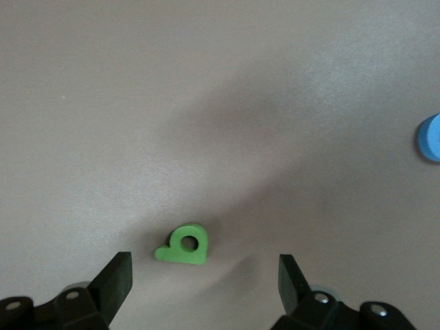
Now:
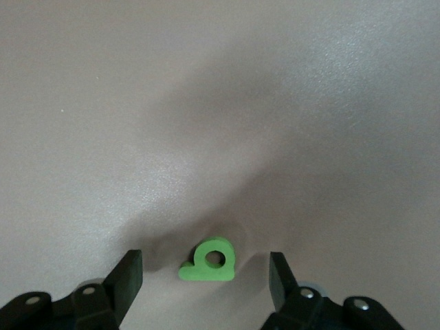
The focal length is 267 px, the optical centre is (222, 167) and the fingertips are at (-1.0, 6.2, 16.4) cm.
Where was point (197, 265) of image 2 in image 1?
[172, 248]
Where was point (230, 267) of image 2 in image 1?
[202, 251]
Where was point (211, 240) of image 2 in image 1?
[187, 226]
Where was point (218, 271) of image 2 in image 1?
[191, 254]
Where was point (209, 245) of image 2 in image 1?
[185, 230]
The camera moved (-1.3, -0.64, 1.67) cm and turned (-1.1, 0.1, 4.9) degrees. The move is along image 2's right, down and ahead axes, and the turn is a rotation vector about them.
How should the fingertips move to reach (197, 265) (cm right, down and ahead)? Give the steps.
In image 1: (172, 248)
Lens distortion: small
Without the rotation = (172, 248) rotated by (1.1, -0.1, -4.9) degrees = (179, 246)
Shift in y = 246 - 265 = -19 px
Pixels from centre = 246 - 167 = 79 px
Depth = (focal length * move down - pixels from centre * move ahead) / shift = (267 * (-0.64) - 79 * 1.67) / (-19) = (-170.88 - 131.93) / (-19) = -302.81 / (-19) = 15.9 cm
Right of the camera = (x - centre x) * depth / focal length = (197 - 222) * 15.9 / 267 = -1.5 cm
Down from the camera = (y - centre y) * depth / focal length = (265 - 167) * 15.9 / 267 = 5.8 cm
From the fingertips = (right, down, depth) - fingertips = (-1.5, 5.8, 15.9) - (-1.0, 6.2, 16.4) = (-0.5, -0.4, -0.5) cm
Between the fingers? yes
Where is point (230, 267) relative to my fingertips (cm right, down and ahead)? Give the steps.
In image 1: (202, 251)
Lens distortion: small
Without the rotation = (202, 251) rotated by (1.1, -0.1, -4.9) degrees = (209, 247)
Shift in x = 209 - 230 = -21 px
Pixels from centre = 209 - 222 = -13 px
Depth = (focal length * move right - pixels from centre * move ahead) / shift = (267 * (-1.3) - (-13) * 1.67) / (-21) = (-347.1 - (-21.71)) / (-21) = -325.39 / (-21) = 15.5 cm
Right of the camera = (x - centre x) * depth / focal length = (230 - 222) * 15.5 / 267 = 0.5 cm
Down from the camera = (y - centre y) * depth / focal length = (267 - 167) * 15.5 / 267 = 5.8 cm
From the fingertips = (right, down, depth) - fingertips = (0.5, 5.8, 15.5) - (-1.0, 6.2, 16.4) = (1.5, -0.4, -0.9) cm
Between the fingers? yes
